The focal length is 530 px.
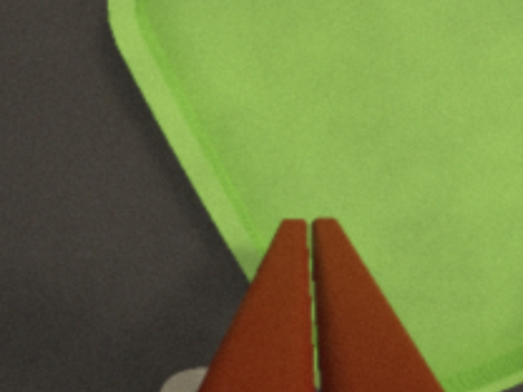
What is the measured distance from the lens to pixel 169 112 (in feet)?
0.51

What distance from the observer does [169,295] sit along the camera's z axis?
20.6cm

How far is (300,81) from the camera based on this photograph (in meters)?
0.16

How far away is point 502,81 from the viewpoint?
158 millimetres

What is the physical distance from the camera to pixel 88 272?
204 millimetres

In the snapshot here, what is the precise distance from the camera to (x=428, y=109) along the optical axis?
0.16 metres

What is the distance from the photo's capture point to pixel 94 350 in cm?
22.4

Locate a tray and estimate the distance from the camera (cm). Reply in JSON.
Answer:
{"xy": [453, 69], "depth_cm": 15.7}
